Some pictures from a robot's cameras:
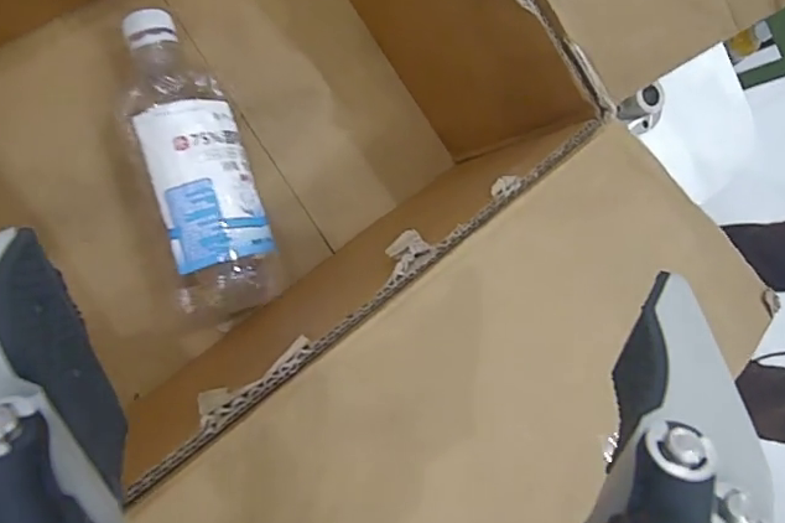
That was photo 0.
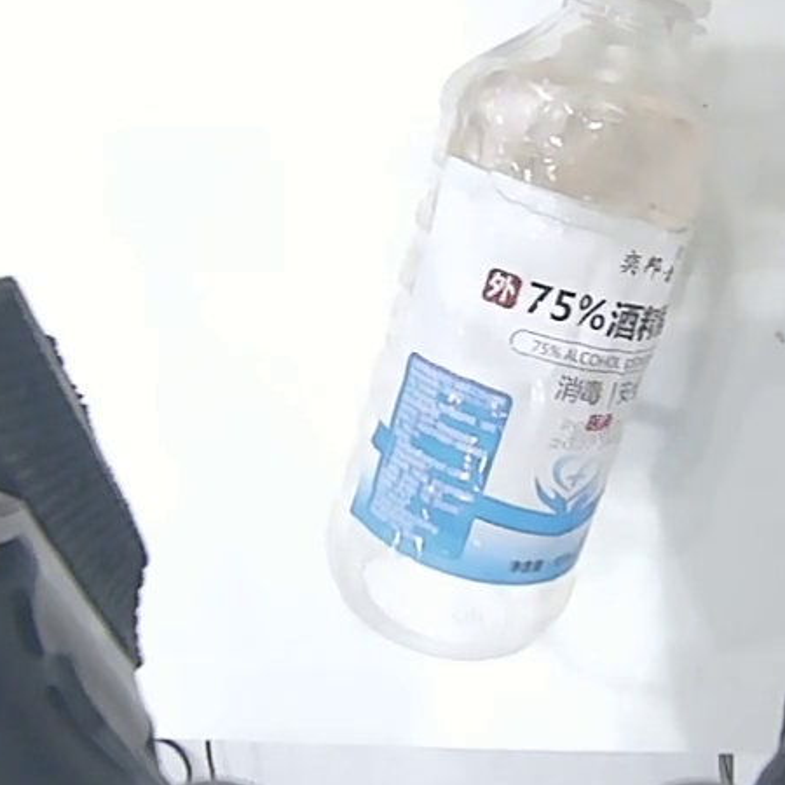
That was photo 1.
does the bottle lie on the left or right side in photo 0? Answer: Left
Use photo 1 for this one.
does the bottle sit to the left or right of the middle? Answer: Right
